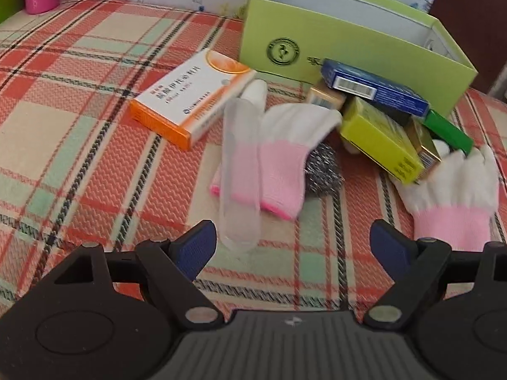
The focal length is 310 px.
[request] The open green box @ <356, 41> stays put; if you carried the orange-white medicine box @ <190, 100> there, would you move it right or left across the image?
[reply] Right.
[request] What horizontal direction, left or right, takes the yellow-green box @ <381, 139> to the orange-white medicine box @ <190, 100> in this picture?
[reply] Left.
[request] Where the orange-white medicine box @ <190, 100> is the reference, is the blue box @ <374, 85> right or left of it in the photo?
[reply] Right.
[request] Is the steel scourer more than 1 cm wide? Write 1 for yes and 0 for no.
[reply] 1
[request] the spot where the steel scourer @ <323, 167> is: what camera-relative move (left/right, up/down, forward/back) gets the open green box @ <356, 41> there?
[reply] Left by 4.5 cm, then down by 12.4 cm, then back by 9.0 cm.
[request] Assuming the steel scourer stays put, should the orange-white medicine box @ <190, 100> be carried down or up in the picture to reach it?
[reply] Down.
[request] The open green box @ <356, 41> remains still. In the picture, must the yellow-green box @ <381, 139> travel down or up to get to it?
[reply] Up.
